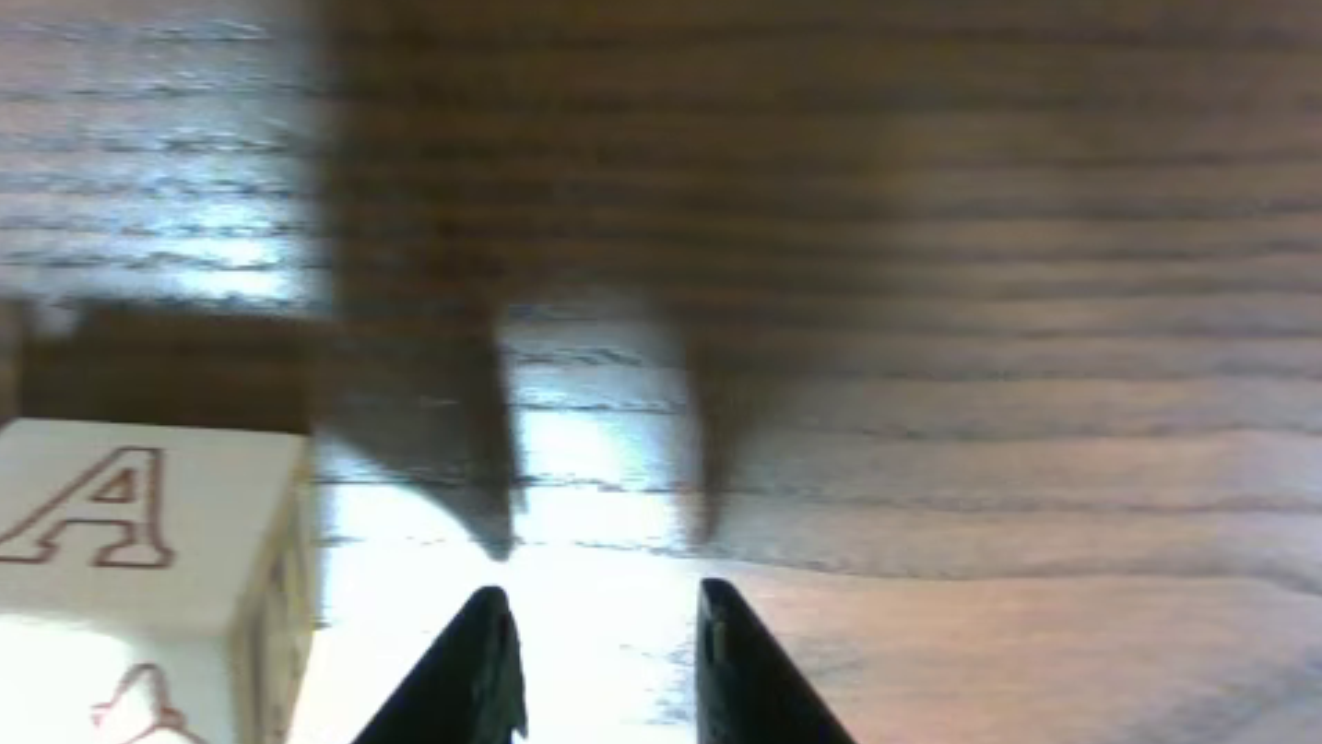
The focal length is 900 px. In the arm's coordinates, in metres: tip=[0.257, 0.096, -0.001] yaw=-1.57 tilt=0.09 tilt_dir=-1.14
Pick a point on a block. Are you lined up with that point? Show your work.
Block: at (64, 631)
Spot straight below the gripper: (579, 588)
Gap right in the picture: about -0.043 m
Gap up in the picture: about 0.019 m (as if seen from straight overhead; perspective puts the point's pixel below the landing spot)
Picture right, in the arm's axes = (cos(yaw), sin(yaw)) = (cos(-1.57), sin(-1.57)) = (0.001, -1.000)
Picture up, in the arm's axes = (-sin(yaw), cos(yaw)) = (1.000, 0.001)
Move = gap right * picture right + gap up * picture up = -0.043 * (0.001, -1.000) + 0.019 * (1.000, 0.001) = (0.019, 0.043) m
Goal = tip + move = (0.257, 0.096) + (0.019, 0.043) = (0.276, 0.139) m
Length of the move = sqrt(0.019^2 + 0.043^2) = 0.047 m
Lined up (within 0.02 m)? 0.047 >= 0.02, so no
